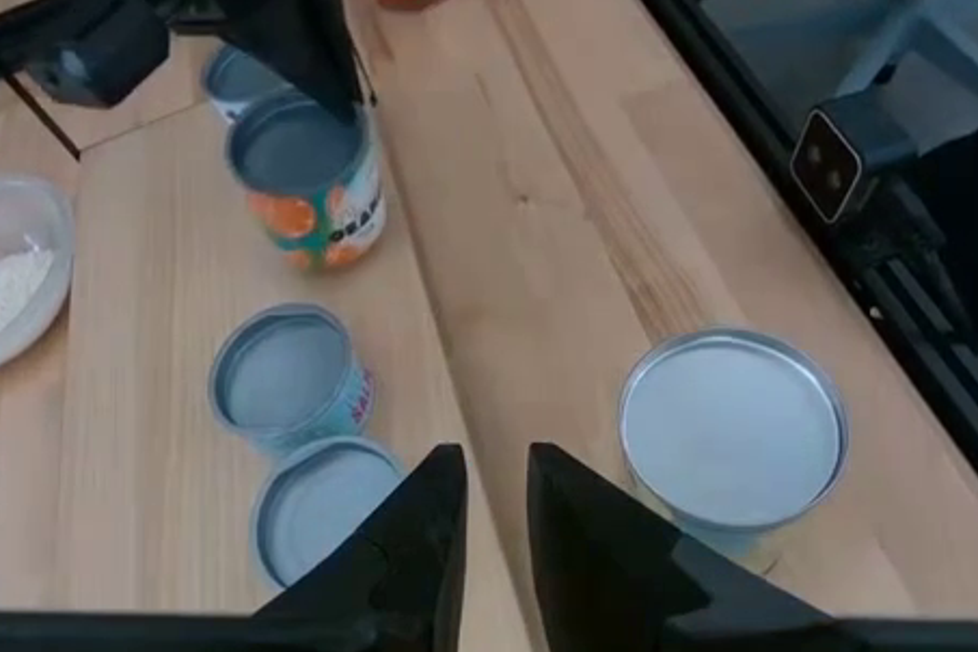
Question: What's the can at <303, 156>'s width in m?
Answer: 0.061

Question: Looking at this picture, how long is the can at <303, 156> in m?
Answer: 0.086

